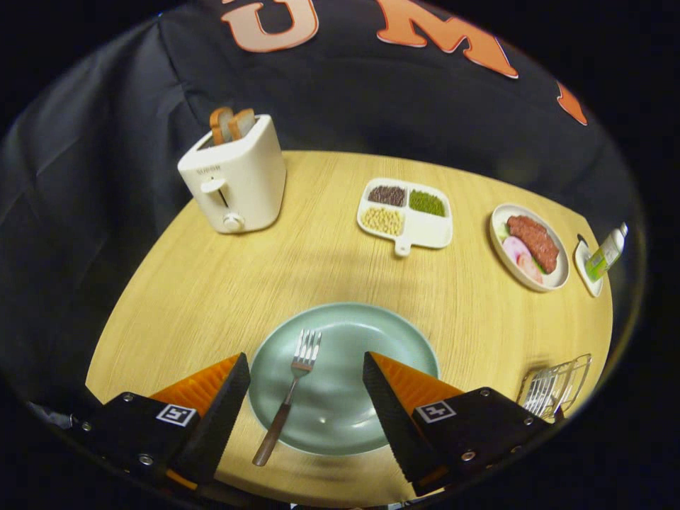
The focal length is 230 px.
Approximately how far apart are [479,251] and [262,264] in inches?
14.75

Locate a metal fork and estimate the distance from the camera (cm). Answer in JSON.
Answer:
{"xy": [289, 394], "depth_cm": 20.2}

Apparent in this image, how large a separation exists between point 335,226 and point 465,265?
0.779ft

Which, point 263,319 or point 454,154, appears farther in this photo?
point 454,154

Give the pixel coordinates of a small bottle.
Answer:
(605,253)

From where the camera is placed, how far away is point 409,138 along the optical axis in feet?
1.802

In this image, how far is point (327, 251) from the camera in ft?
1.215

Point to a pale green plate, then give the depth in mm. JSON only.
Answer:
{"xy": [384, 339], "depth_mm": 260}

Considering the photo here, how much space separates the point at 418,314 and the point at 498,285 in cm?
15.9

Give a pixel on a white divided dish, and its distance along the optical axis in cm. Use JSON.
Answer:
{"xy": [406, 212], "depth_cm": 40.7}

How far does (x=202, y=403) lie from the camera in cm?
6.8

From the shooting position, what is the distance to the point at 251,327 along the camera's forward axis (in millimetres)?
282

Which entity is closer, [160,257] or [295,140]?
[160,257]

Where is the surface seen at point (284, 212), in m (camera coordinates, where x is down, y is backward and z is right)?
(-0.096, -0.439, -0.107)

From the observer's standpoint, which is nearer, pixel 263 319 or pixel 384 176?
pixel 263 319

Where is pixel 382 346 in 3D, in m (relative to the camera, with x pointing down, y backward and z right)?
(0.124, -0.255, 0.054)

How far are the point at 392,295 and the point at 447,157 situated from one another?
1.656ft

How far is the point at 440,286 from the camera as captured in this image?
0.320 metres

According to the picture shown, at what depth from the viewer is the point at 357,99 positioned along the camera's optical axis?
1.581 feet

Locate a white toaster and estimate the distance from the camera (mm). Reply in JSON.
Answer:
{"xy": [236, 180], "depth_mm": 294}

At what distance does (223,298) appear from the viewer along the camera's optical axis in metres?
0.312

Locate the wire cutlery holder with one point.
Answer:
(554, 386)

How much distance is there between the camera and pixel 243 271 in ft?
1.135
